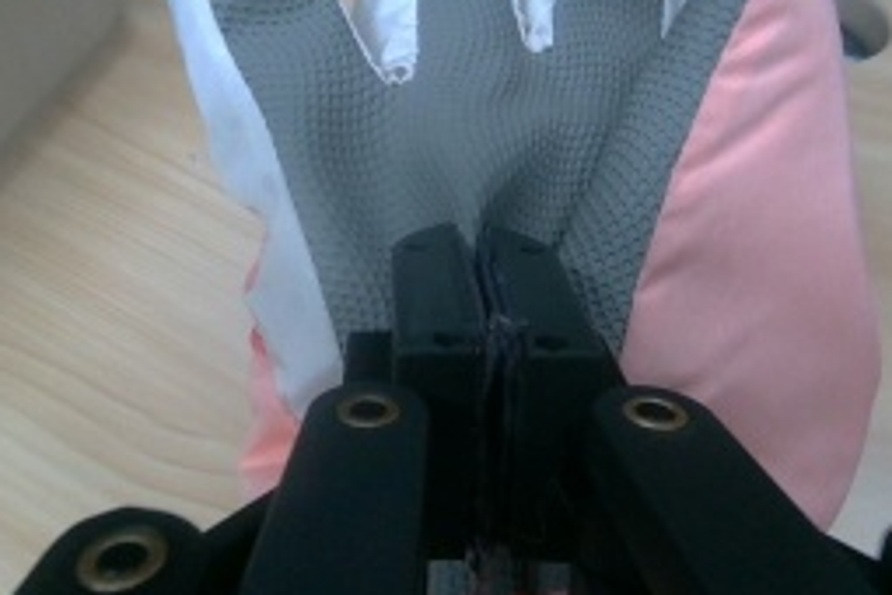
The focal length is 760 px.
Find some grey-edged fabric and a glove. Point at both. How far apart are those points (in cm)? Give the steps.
Grey-edged fabric: at (522, 141), depth: about 13.3 cm
Glove: at (578, 92), depth: about 14.1 cm
Offset in the image plane: about 1.6 cm
Depth offset = 14.1 - 13.3 = 0.8 cm
Distance = sqrt(offset in the image plane^2 + depth offset^2) = sqrt(1.6^2 + 0.8^2) = 1.8 cm
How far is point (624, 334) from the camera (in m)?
0.111
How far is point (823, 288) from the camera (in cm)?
11.7
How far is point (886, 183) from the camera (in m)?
0.265
